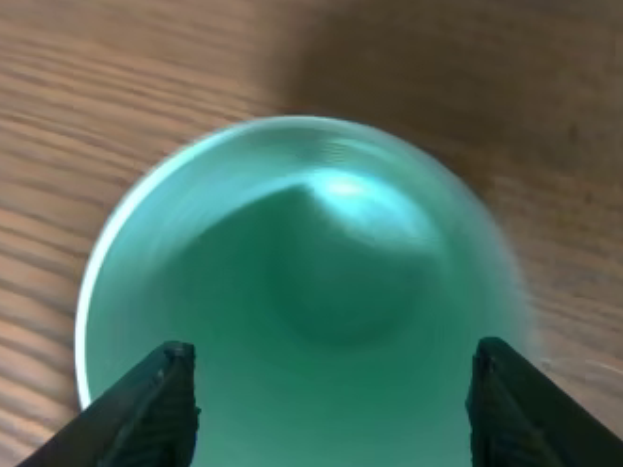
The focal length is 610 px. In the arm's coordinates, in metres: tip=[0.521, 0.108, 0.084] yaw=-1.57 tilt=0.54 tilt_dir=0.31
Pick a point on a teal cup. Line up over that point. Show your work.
Teal cup: at (300, 251)
Going straight down, the gripper lands at: (363, 290)
Error right in the image ≈ -0.017 m
Error up in the image ≈ 0.010 m
Image right, in the arm's axes = (cos(yaw), sin(yaw)) = (cos(-1.57), sin(-1.57)) = (0.001, -1.000)
Image up, in the arm's axes = (-sin(yaw), cos(yaw)) = (1.000, 0.001)
Move = error right × image right + error up × image up = -0.017 × (0.001, -1.000) + 0.010 × (1.000, 0.001) = (0.010, 0.017) m
Target = tip + move = (0.521, 0.108) + (0.010, 0.017) = (0.531, 0.125) m
Distance to move = √(0.010² + 0.017²) = 0.01972 m
Lined up to begin with (within 0.02 m)? 0.01972 < 0.02, so yes
